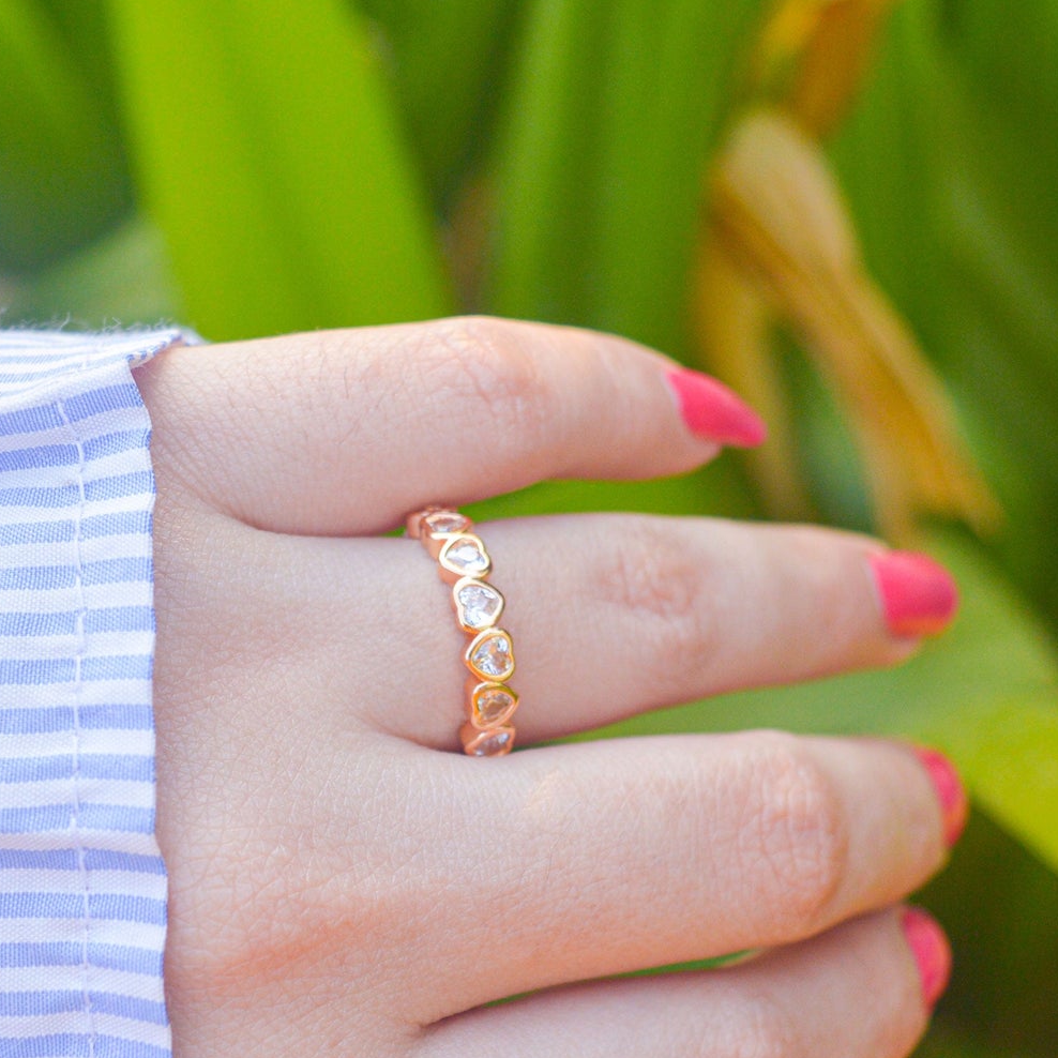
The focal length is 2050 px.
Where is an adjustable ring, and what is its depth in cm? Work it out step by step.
Position in the image: (473, 625)
Opposite edges: (446, 508), (504, 752)
Size in the image = sqrt((504 - 446)^2 + (752 - 508)^2) = 251 px
Physical size ≈ 2.0 cm
Distance = focal length * physical size / size in the image = 2050 * 2.0 / 251 = 16.3 cm
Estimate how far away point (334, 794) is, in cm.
15.5
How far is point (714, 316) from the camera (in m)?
0.216
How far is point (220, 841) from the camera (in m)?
0.152
